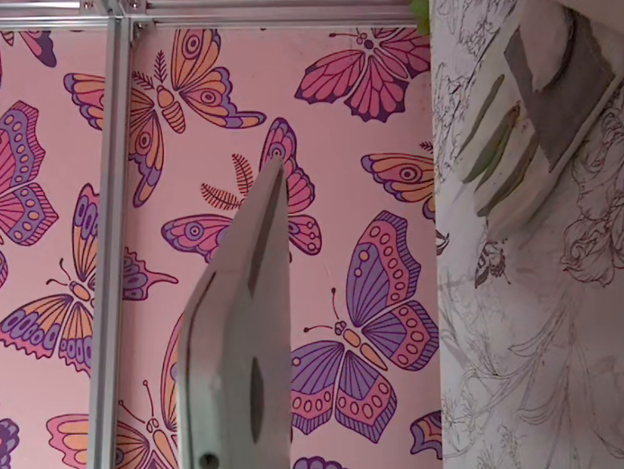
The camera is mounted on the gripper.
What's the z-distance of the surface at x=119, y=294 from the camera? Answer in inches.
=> Approx. 25.8 inches.
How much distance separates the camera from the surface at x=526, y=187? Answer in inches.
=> Approx. 16.3 inches.
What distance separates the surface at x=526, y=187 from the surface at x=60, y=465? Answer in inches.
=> Approx. 23.4 inches.
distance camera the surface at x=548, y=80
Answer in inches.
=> Approx. 15.3 inches.
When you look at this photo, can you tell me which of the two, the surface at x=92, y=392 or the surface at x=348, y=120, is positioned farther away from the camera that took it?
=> The surface at x=348, y=120.
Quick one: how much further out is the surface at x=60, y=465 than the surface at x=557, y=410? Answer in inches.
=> Approx. 9.7 inches.
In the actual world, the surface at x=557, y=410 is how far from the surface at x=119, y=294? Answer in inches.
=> Approx. 19.2 inches.
